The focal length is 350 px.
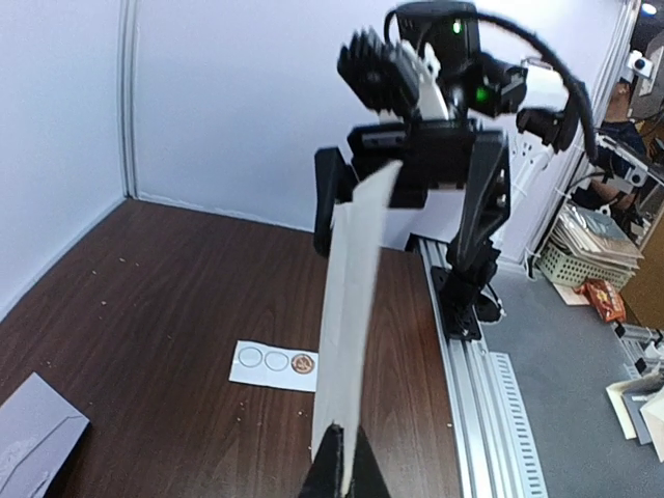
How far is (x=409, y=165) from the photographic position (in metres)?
0.240

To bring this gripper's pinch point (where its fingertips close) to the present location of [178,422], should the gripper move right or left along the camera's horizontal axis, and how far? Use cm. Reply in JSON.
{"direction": "left", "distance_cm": 19.1}

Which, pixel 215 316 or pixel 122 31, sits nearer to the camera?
pixel 215 316

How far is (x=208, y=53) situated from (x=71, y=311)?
1.805 ft

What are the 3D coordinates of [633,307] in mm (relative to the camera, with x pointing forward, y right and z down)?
(2125, 2359, 387)

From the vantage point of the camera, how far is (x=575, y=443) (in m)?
0.400

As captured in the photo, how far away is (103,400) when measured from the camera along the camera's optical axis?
33.8 centimetres

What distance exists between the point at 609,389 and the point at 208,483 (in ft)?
2.188

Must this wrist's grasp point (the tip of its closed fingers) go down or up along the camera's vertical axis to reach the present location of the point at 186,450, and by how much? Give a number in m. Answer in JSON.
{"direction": "down", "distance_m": 0.159}

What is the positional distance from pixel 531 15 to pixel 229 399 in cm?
83.7

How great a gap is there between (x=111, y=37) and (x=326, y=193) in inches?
27.20

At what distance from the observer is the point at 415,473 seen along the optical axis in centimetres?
35.4

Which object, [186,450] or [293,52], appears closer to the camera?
[186,450]

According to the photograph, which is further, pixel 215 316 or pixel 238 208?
pixel 238 208

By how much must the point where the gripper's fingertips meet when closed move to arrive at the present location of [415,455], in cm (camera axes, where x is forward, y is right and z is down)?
(28.0, 8.9, 18.6)

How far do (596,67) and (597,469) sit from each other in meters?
0.762

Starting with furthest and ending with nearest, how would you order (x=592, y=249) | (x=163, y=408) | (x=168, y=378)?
(x=592, y=249), (x=168, y=378), (x=163, y=408)

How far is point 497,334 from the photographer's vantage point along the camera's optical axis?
58.1 cm

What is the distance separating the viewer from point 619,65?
50.1 centimetres

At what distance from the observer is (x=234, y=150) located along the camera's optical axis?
0.715 meters

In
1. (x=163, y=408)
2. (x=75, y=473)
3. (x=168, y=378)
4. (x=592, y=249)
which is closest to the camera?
(x=75, y=473)

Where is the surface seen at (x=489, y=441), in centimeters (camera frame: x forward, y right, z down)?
(39.8, 19.9, 24.4)

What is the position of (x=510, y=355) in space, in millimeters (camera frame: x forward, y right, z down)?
(542, 294, 166)

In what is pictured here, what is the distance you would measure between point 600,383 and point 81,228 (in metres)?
1.082

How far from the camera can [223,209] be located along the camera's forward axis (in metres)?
0.793

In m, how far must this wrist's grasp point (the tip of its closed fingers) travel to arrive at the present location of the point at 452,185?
0.207

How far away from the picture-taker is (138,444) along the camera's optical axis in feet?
1.019
